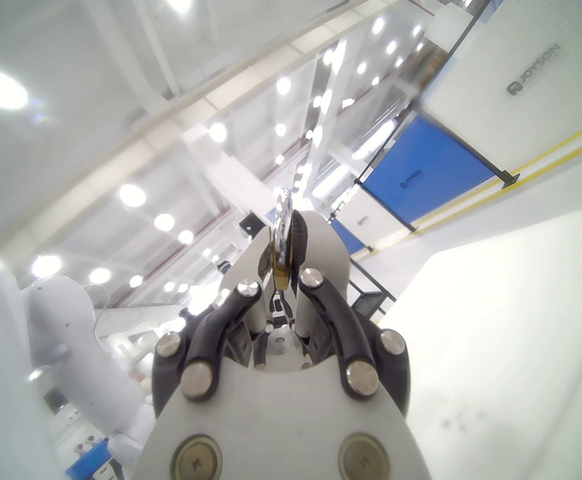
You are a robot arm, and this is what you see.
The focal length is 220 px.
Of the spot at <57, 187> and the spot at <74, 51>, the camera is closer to the spot at <74, 51>.
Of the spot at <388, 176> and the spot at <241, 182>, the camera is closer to the spot at <388, 176>.
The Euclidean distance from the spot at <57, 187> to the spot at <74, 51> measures 161 cm.
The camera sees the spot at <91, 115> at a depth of 232 cm.
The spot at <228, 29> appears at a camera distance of 265 cm.
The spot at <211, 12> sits 239 cm from the camera.
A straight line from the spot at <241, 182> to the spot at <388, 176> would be 206 cm long.
